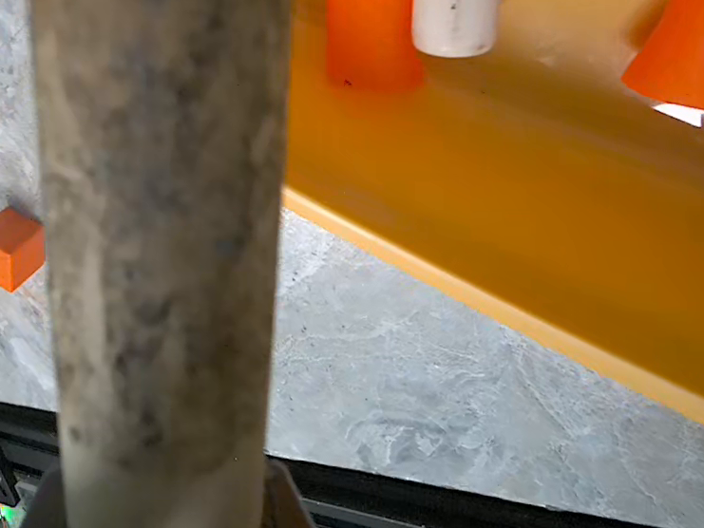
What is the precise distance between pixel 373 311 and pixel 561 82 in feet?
0.398

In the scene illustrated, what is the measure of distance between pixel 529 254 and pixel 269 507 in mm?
125

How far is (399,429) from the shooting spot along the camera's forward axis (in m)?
0.332

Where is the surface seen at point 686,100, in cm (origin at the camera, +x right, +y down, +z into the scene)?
(8.3, -4.2, 19.6)

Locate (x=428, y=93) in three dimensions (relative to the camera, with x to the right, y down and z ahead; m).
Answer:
(0.023, -0.052, 0.218)

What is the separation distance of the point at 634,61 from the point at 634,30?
11 millimetres

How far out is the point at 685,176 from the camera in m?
0.220

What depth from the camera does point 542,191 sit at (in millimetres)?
211

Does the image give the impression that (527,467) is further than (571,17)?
Yes

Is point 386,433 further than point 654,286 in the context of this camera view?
Yes

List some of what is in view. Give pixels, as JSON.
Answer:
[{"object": "pale-handled sickle", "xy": [158, 17]}]

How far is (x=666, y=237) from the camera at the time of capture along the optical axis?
8.16 inches

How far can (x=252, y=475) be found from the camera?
0.066 metres

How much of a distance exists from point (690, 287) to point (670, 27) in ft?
0.206

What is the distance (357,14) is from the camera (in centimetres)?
20.2

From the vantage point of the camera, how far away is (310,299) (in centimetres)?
30.9

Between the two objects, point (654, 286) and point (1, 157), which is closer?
point (654, 286)

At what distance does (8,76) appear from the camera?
0.961 feet
